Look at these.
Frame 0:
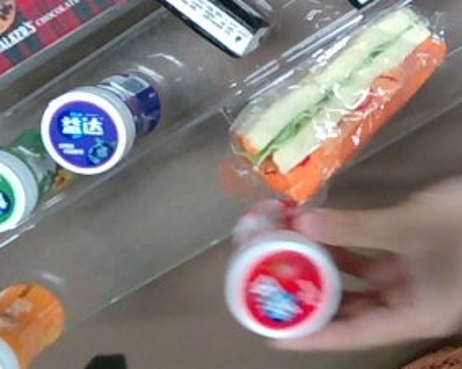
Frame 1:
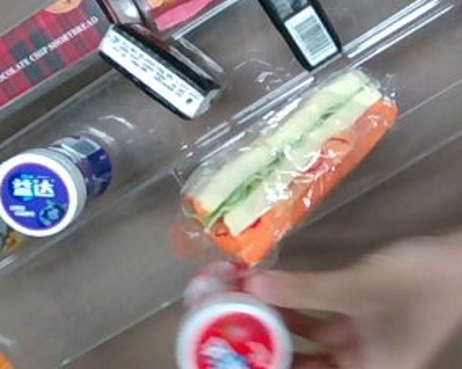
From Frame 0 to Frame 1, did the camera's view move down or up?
up

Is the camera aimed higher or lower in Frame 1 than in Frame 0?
higher

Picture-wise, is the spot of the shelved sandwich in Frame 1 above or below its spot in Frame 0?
below

